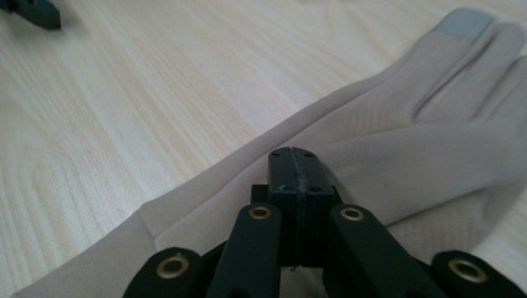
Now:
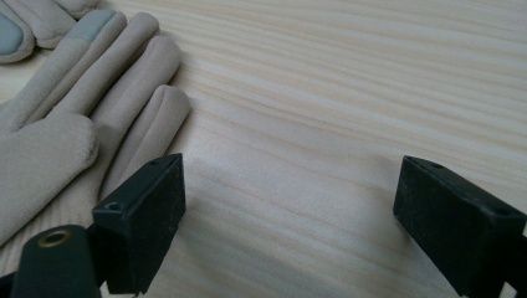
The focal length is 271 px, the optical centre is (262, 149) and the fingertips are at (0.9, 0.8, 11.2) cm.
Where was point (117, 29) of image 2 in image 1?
[490, 36]
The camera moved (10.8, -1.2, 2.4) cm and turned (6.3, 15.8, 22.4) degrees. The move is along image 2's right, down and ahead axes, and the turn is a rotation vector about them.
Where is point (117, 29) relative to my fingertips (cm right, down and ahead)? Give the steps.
Match in image 1: (490, 36)
Lens distortion: small
With the camera's turn undone = (490, 36) rotated by (-6.3, -15.8, -22.4) degrees = (338, 32)
Parallax in x = 338 − 117 = 221 px
Pixels from centre = 338 − 262 = 76 px
Depth = (focal length × move right − pixels from centre × move ahead) / parallax = (271 × 10.8 − 76 × 2.4) / 221 = (2926.8 − 182.4) / 221 = 2744.4 / 221 = 12.4 cm
Right of the camera = (x − centre x) × depth / focal length = (117 − 262) × 12.4 / 271 = -6.6 cm
Down from the camera = (y − centre y) × depth / focal length = (29 − 149) × 12.4 / 271 = -5.5 cm
From the fingertips = (right, down, depth) − fingertips = (-6.6, -5.5, 12.4) − (0.9, 0.8, 11.2) = (-7.5, -6.3, 1.2) cm
If I closed now, would that point be between the fingertips? no
